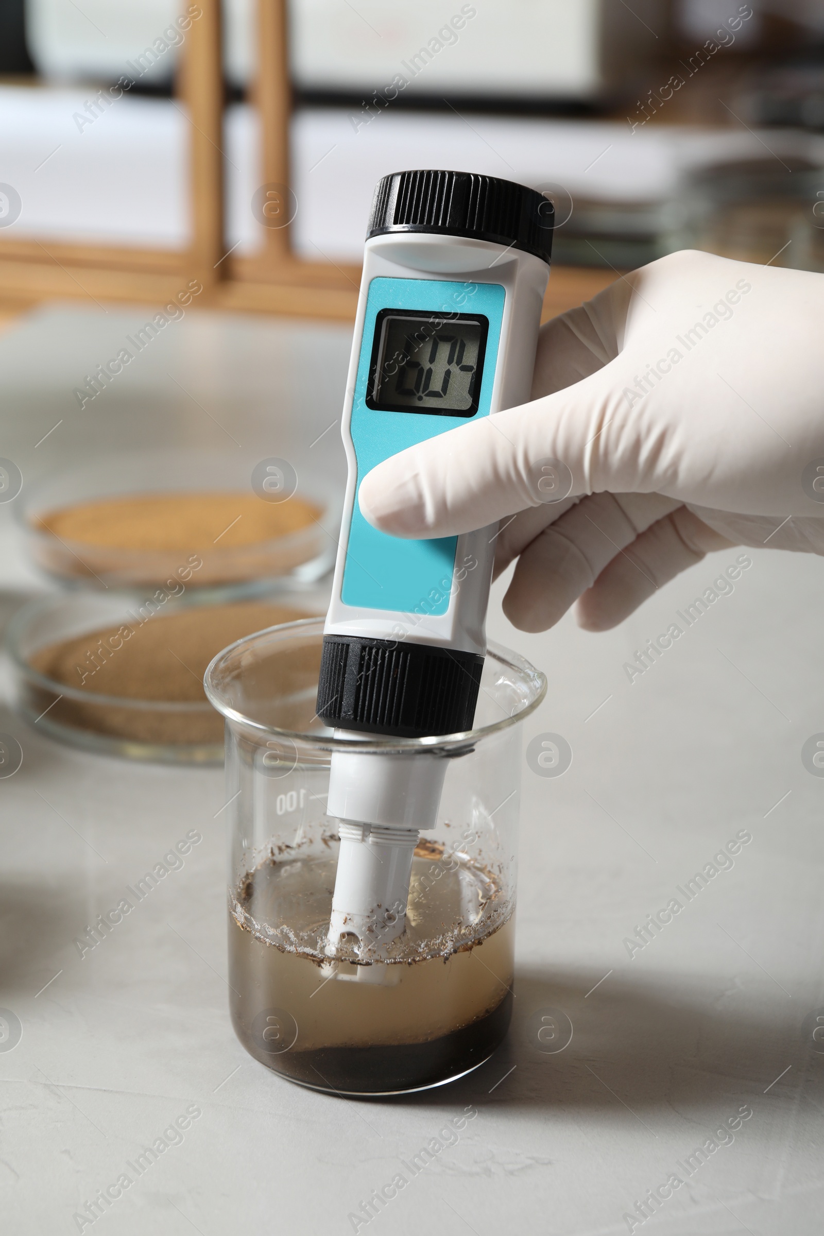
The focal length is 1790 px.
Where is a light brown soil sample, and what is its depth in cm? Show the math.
Position in the image: (179, 522)
Endpoints: (36, 524), (318, 517)
Apparent size = sqrt((318 - 36)**2 + (524 - 517)**2) = 282 px
True size ~ 8.9 cm
Depth = focal length * true size / apparent size = 1790 * 8.9 / 282 = 56.5 cm
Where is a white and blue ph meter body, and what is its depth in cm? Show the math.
Position in the image: (435, 585)
Endpoints: (361, 956), (466, 177)
Apparent size = sqrt((466 - 361)**2 + (956 - 177)**2) = 786 px
True size ~ 13.8 cm
Depth = focal length * true size / apparent size = 1790 * 13.8 / 786 = 31.4 cm
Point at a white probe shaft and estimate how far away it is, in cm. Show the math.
Position in the image: (378, 839)
Endpoints: (361, 958), (391, 755)
Apparent size = sqrt((391 - 361)**2 + (958 - 755)**2) = 205 px
True size ~ 3.5 cm
Depth = focal length * true size / apparent size = 1790 * 3.5 / 205 = 30.6 cm
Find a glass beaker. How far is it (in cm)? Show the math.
Position in the image: (298, 879)
Endpoints: (320, 619), (398, 1091)
Apparent size = sqrt((398 - 320)**2 + (1091 - 619)**2) = 478 px
True size ~ 8.5 cm
Depth = focal length * true size / apparent size = 1790 * 8.5 / 478 = 31.8 cm
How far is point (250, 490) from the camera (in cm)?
60.0
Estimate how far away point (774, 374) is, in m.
0.313
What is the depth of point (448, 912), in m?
0.321
